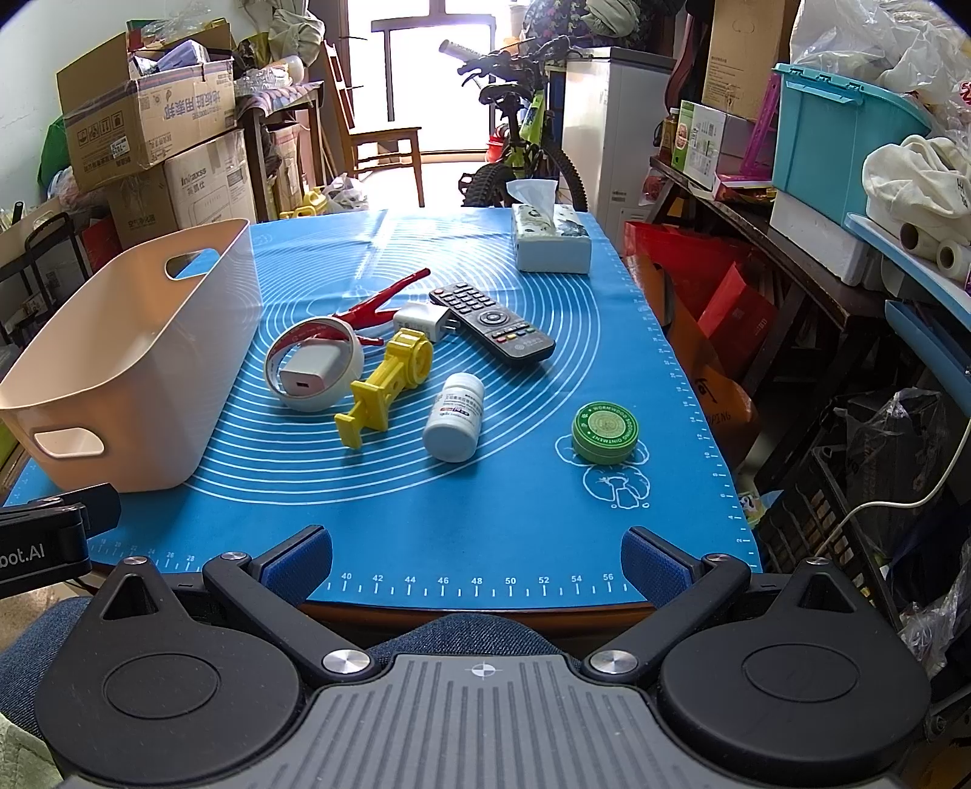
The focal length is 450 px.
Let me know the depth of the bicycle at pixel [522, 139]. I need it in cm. 100.5 cm
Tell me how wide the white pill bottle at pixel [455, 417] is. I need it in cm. 3.6 cm
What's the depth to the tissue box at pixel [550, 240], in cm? 50.5 cm
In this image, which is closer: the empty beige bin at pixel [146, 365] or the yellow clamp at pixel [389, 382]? the empty beige bin
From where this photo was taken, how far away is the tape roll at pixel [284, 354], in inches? 14.9 in
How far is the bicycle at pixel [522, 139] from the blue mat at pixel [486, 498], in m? 1.065 m
